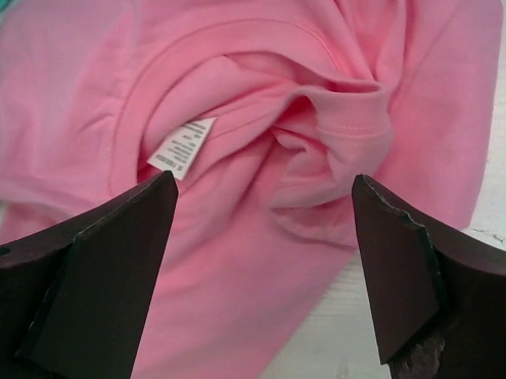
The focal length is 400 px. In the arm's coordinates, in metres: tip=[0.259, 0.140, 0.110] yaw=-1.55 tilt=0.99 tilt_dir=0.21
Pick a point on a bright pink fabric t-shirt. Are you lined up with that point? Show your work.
Bright pink fabric t-shirt: at (294, 15)
Spot straight below the gripper: (298, 180)
Gap right in the image ≈ -0.003 m
Gap up in the image ≈ 0.088 m
Image right, in the arm's axes = (cos(yaw), sin(yaw)) = (cos(-1.55), sin(-1.55)) = (0.021, -1.000)
Image up, in the arm's axes = (-sin(yaw), cos(yaw)) = (1.000, 0.021)
Move = gap right × image right + gap up × image up = -0.003 × (0.021, -1.000) + 0.088 × (1.000, 0.021) = (0.088, 0.005) m
Goal = tip + move = (0.259, 0.140) + (0.088, 0.005) = (0.347, 0.145) m
Length of the move = √(0.088² + 0.005²) = 0.088 m
Lined up (within 0.02 m)? 0.088 ≥ 0.02, so no
